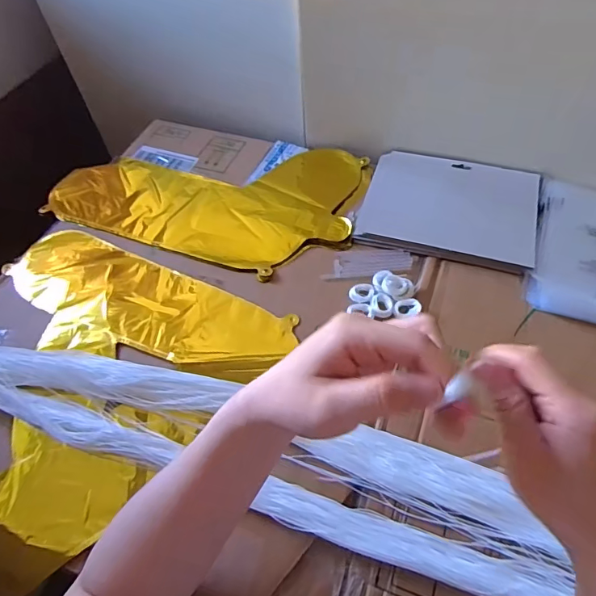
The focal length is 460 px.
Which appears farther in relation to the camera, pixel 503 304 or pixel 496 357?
pixel 503 304

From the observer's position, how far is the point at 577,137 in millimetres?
618

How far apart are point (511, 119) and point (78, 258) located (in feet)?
1.993

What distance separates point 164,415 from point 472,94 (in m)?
0.580

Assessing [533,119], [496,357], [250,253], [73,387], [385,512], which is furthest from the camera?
[533,119]

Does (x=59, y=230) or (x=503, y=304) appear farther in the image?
(x=59, y=230)

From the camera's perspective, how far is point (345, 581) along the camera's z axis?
0.377 meters

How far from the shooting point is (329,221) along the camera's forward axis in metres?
0.584

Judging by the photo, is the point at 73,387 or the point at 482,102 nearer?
the point at 73,387

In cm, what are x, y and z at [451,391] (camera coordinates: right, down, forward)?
(7.0, 4.3, 21.2)

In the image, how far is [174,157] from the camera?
696 millimetres

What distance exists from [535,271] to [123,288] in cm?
46.7

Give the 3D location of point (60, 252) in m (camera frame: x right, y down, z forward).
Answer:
(-0.294, -0.057, 0.575)

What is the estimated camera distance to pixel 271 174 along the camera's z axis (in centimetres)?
65.8

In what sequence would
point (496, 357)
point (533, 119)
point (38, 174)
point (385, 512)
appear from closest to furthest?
point (496, 357)
point (385, 512)
point (533, 119)
point (38, 174)

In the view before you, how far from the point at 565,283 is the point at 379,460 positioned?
0.958 ft

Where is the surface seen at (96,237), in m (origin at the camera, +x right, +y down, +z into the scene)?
(-0.258, -0.078, 0.594)

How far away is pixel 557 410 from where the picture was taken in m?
0.224

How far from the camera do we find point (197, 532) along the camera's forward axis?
0.304 meters

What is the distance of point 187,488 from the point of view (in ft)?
0.935

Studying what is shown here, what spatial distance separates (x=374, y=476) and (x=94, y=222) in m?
0.479

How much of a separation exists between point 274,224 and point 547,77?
0.407 m

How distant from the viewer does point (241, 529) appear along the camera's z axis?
0.400 meters
